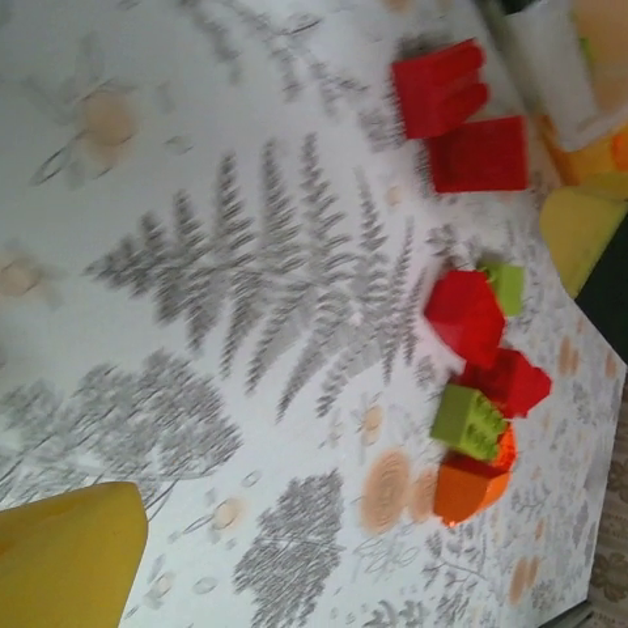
> As the camera sees it, how much left or right, up or down, and forward or back does the red lego at pixel column 441, row 90 need to travel to get to the green brick at pixel column 505, row 278?
right by 4.7 cm; down by 7.3 cm; forward by 8.6 cm
> From this view, does the red lego at pixel column 441, row 90 appear wider than 1.6 cm? Reply YES or NO.
YES
